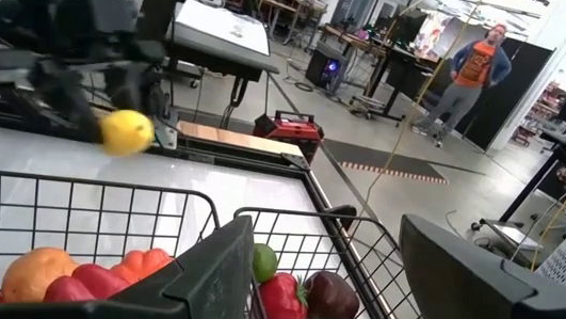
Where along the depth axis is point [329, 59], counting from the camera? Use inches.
214.0
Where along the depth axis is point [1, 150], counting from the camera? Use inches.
21.9
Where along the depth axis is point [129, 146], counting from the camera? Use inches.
15.3
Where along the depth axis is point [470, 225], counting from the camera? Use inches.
125.8
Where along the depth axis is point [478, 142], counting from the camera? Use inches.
218.5
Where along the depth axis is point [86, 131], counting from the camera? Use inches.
14.6
